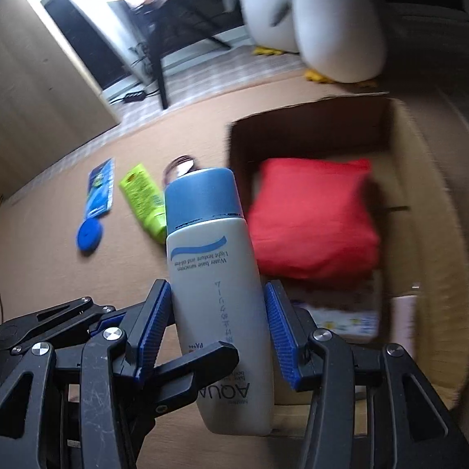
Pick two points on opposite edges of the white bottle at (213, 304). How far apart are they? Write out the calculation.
True size ~ 4.3 cm
Edge pixels: (174, 311), (263, 297)
Apparent size = sqrt((263 - 174)**2 + (311 - 297)**2) = 90 px
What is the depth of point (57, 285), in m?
0.34
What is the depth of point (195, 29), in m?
0.37
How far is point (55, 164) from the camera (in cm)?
53.1
